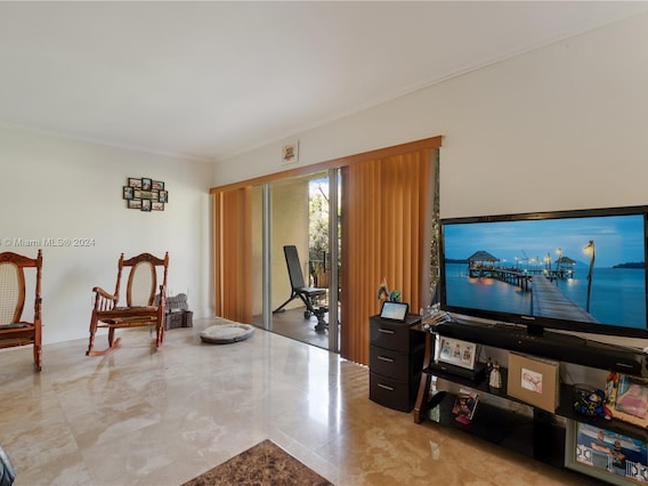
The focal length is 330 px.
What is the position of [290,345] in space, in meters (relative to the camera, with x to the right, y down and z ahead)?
(-0.39, 1.16, 3.78)

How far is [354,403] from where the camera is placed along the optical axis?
2.43 m

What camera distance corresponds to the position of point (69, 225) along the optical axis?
12.8ft

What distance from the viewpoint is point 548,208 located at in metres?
2.15

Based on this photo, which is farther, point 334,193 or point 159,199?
point 159,199

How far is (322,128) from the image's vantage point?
3532mm

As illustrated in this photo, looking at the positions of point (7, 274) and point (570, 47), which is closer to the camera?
point (570, 47)

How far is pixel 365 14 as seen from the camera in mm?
1879

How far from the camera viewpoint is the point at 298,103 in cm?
309

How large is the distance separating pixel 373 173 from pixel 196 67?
65.0 inches

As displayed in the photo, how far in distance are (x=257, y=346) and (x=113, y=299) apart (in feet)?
5.42

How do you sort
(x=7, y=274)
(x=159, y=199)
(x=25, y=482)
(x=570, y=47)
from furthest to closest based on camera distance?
(x=159, y=199), (x=7, y=274), (x=570, y=47), (x=25, y=482)

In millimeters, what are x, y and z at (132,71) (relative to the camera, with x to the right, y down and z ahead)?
(-1442, -1293, 2468)

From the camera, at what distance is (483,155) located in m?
2.43

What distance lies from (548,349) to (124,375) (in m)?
3.16

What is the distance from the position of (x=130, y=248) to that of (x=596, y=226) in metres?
4.78

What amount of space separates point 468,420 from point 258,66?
2763 mm

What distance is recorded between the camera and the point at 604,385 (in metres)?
1.94

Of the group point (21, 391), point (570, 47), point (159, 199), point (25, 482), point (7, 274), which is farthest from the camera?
point (159, 199)

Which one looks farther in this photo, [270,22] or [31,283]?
[31,283]

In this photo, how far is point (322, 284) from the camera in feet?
17.7

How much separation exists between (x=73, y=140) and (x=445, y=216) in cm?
429

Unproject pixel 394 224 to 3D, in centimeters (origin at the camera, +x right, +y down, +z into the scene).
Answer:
(60, -16, 290)
